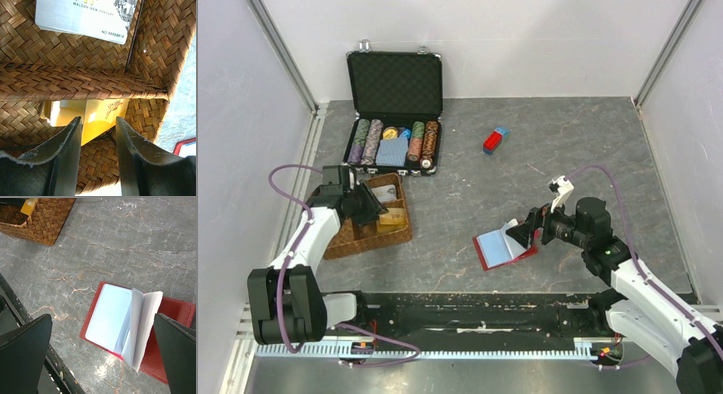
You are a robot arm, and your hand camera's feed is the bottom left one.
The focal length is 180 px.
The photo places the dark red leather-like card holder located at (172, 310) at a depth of 226 millimeters.
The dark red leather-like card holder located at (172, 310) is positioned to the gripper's right.
